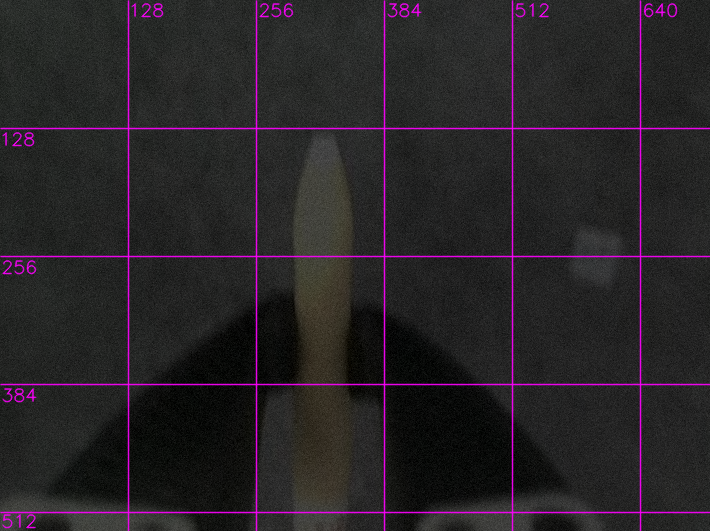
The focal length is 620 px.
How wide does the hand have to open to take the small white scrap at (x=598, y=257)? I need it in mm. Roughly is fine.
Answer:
14 millimetres.
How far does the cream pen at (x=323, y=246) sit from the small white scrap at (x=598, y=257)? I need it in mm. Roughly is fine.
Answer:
83 millimetres.
